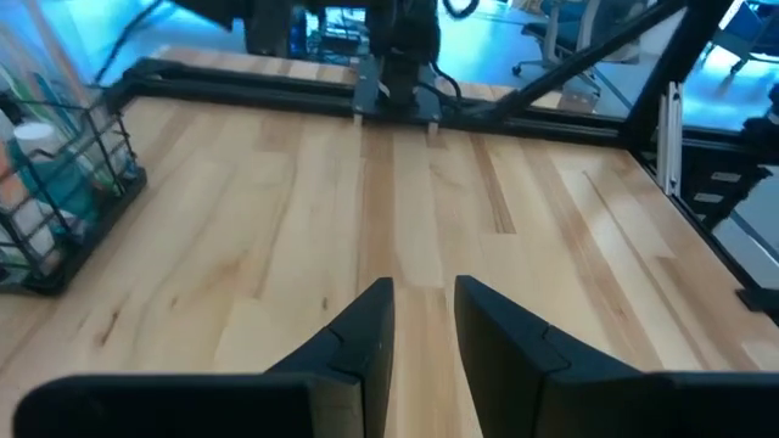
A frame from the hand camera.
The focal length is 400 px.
Would you say the caddy at (60, 212) is left or right of the gripper?
left
How far is the caddy at (60, 212) in front of your fingers, counting only the direction they point? A rough figure will do. Don't use digits.
seven inches
